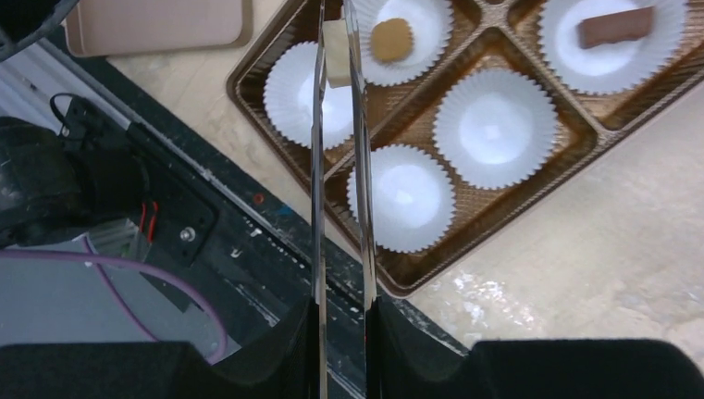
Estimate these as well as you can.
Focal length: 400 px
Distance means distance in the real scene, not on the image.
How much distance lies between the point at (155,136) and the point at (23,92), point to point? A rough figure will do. ~20 cm
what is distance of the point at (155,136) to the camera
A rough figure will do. ~38 cm
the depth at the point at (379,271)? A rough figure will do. ~28 cm
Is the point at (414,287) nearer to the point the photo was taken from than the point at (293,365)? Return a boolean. false
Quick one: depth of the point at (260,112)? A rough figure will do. ~29 cm
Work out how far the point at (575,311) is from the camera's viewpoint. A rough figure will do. ~28 cm
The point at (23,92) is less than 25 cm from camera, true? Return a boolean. false
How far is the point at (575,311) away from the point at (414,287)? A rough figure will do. ~12 cm
